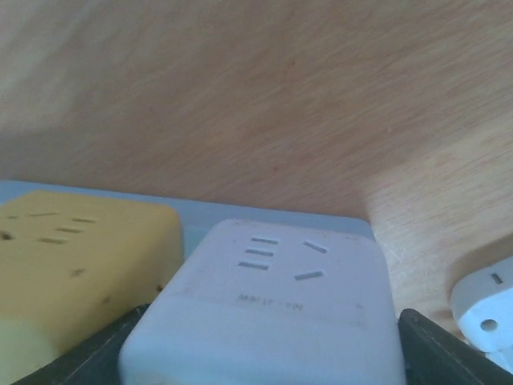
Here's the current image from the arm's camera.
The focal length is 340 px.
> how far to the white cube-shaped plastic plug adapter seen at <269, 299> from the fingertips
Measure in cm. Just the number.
2.1
